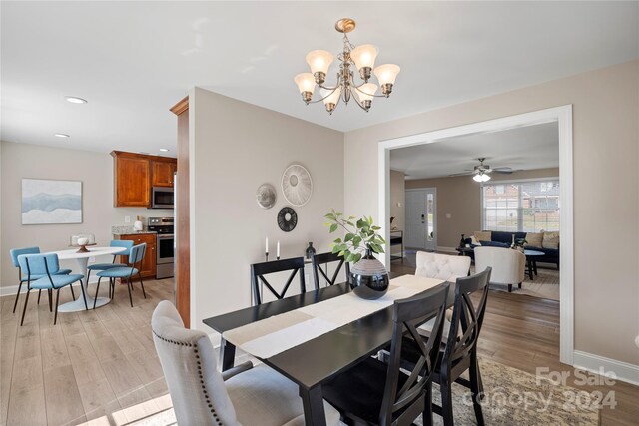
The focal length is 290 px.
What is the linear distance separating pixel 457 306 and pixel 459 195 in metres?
8.50

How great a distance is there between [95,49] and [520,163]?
793 cm

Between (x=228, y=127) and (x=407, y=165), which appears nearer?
(x=228, y=127)

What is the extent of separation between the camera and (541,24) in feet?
5.84

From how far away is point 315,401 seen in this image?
106cm

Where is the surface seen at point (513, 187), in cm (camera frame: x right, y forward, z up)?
(549, 813, 73)

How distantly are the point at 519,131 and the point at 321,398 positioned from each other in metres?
4.63

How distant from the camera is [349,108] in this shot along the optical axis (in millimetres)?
3234

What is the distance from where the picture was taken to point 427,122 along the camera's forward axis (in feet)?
11.0

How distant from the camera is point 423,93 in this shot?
2816 mm

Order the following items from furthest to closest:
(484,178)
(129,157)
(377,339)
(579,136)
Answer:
(484,178)
(129,157)
(579,136)
(377,339)

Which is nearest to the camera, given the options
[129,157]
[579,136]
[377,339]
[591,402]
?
[377,339]

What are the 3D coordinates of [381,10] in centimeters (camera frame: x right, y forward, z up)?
(36, 165, 116)

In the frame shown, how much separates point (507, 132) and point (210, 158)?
412cm

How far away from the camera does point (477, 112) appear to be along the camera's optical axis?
2.98 m

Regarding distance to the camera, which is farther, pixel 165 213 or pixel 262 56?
pixel 165 213

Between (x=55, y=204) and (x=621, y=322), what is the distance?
7405mm

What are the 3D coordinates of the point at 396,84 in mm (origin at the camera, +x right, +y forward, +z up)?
(706, 2627, 1176)

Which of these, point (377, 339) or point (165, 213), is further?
point (165, 213)

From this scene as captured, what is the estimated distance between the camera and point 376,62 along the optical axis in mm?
2244

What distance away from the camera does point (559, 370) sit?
236cm

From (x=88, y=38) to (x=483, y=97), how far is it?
11.0ft

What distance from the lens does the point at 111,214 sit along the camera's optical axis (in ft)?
18.0
